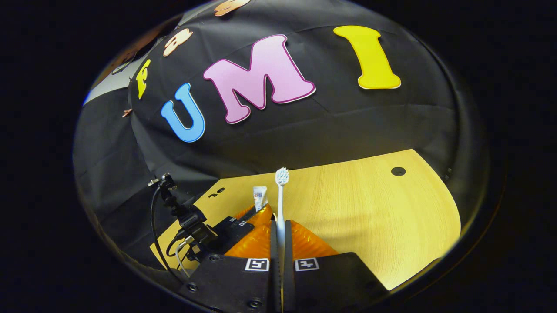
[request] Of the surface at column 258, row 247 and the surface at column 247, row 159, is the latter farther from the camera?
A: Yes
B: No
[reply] A: Yes
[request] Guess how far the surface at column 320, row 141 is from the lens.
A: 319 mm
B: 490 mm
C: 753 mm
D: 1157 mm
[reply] B: 490 mm
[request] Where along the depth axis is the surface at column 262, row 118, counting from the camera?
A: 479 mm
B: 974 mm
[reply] A: 479 mm
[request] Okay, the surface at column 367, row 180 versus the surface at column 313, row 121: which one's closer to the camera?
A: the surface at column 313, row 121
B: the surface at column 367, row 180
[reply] B: the surface at column 367, row 180
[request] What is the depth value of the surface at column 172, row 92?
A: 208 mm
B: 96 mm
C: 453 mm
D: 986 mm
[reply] C: 453 mm
